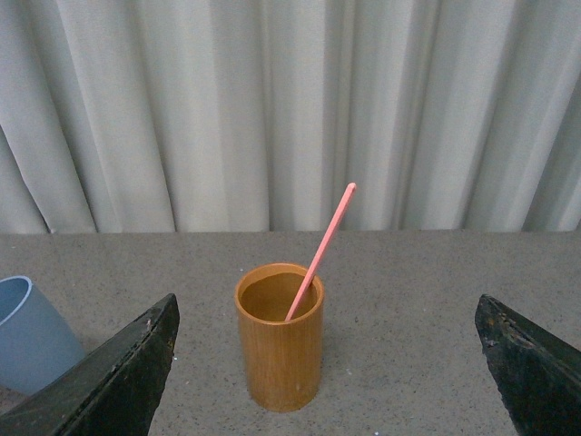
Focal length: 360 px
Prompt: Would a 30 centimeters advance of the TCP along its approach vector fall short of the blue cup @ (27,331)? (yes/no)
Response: No

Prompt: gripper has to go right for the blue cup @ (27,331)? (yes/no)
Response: No

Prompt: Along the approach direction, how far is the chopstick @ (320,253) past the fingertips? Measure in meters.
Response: 0.196 meters

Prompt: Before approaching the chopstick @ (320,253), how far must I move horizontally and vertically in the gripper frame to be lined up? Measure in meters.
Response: Right 0.018 meters, down 0.120 meters

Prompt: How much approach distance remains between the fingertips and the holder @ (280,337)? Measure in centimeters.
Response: 14.0 centimeters

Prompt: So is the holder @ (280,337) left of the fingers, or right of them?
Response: Left

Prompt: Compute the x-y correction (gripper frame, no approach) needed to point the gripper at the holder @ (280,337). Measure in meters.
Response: Left 0.018 meters, down 0.167 meters

